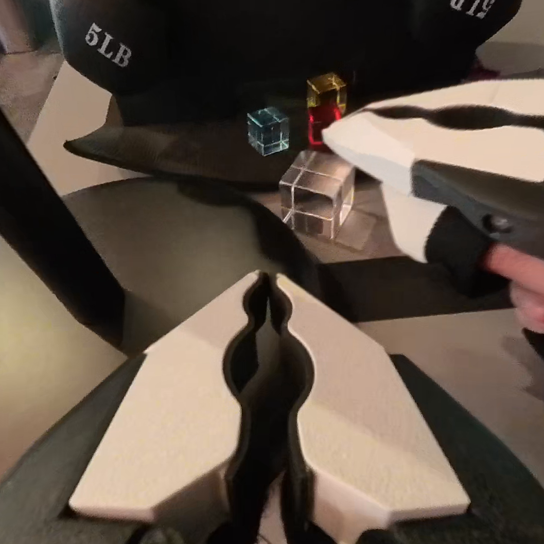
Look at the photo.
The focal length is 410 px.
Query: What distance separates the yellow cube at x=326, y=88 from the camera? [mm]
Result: 363mm
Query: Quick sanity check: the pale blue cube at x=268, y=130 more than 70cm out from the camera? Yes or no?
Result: no
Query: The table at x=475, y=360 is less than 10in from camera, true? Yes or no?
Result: yes
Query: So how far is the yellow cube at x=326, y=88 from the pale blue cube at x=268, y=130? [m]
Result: 0.072m
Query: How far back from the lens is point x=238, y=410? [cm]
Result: 7.8cm
